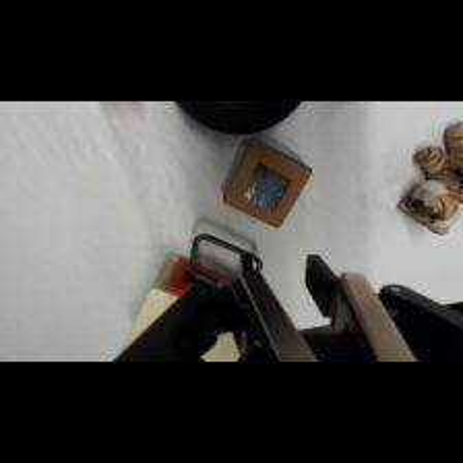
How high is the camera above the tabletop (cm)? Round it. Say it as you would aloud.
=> thirty-seven centimetres
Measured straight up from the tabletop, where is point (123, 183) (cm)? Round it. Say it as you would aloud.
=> zero centimetres
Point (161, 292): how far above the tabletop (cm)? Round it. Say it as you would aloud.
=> ten centimetres
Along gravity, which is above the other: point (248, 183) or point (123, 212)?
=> point (248, 183)
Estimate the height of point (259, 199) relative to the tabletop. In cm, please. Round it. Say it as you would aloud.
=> four centimetres
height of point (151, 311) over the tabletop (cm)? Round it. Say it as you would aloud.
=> ten centimetres
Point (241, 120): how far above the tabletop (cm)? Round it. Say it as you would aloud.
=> two centimetres
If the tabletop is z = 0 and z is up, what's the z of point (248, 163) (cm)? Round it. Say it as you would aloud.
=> four centimetres
